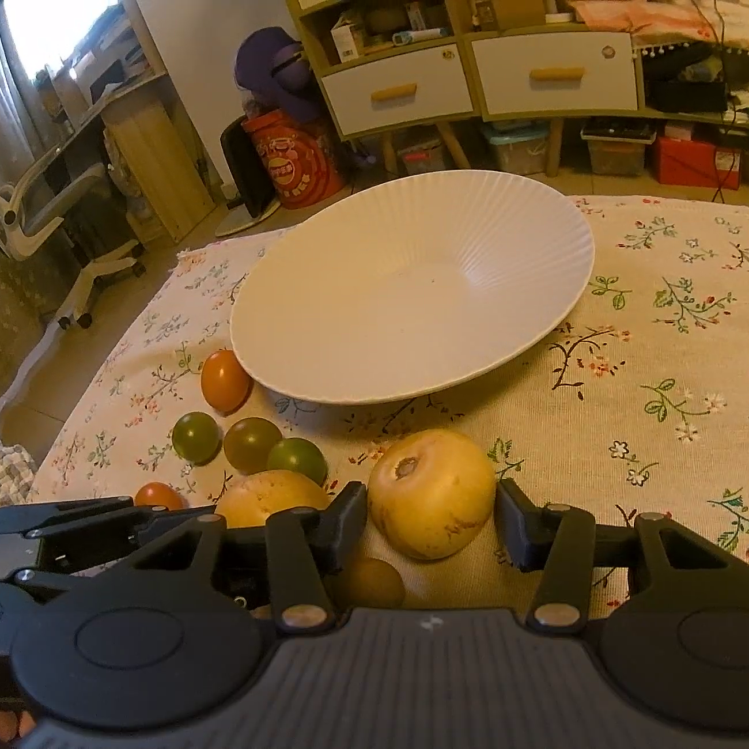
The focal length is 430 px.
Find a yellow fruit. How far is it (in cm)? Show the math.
Pixel: (431, 484)
Opposite edges: (382, 533), (482, 451)
Apparent size = sqrt((482 - 382)**2 + (533 - 451)**2) = 129 px
Real size ~ 4.7 cm
Distance = focal length * real size / apparent size = 430 * 4.7 / 129 = 15.7 cm
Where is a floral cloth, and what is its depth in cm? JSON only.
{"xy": [716, 383], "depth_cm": 16.6}
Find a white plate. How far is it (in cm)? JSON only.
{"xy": [422, 282], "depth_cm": 26.6}
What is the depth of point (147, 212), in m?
1.348
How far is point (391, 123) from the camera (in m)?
0.930
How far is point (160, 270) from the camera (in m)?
1.340
